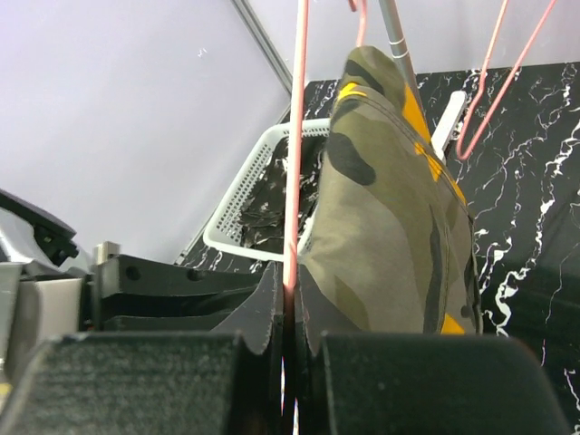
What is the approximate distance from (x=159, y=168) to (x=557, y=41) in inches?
35.84

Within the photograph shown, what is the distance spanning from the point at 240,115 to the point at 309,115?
8.29 inches

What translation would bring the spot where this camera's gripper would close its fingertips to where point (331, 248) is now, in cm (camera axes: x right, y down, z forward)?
(2.3, -0.4, 5.0)

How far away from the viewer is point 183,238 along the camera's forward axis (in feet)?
3.343

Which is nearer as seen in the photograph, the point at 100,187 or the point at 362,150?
the point at 362,150

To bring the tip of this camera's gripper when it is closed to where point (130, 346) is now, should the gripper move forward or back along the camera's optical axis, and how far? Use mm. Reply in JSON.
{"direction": "back", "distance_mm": 116}

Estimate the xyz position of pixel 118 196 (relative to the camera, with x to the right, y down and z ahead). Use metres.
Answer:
(-0.428, -0.062, 0.863)

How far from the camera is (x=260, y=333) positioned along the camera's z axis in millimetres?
74

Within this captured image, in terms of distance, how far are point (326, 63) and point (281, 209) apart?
535 millimetres

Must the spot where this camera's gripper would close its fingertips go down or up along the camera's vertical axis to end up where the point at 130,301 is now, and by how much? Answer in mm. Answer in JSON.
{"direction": "down", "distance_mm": 19}

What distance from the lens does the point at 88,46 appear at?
2.461ft

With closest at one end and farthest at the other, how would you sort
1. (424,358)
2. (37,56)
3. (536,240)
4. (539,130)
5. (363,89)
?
(424,358), (363,89), (536,240), (539,130), (37,56)

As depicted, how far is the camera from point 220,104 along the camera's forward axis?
1.009m

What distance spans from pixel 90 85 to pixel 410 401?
92.2cm

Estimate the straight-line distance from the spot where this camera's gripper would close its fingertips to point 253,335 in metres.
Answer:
0.077

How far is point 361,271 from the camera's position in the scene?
199 millimetres

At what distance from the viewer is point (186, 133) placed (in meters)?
0.953

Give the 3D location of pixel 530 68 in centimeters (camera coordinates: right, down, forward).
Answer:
(48.7, -31.5, 72.1)

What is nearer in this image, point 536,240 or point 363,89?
point 363,89

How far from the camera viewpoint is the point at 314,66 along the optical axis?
1064 mm

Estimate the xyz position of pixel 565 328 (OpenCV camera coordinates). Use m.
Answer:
(0.350, 0.138, 0.451)

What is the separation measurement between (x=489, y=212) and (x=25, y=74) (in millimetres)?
900

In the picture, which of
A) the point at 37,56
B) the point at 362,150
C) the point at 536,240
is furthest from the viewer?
the point at 37,56

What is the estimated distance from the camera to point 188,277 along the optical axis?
0.192m

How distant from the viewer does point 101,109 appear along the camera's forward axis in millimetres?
795

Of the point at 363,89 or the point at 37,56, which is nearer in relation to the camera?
the point at 363,89

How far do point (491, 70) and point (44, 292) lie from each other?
2.951 feet
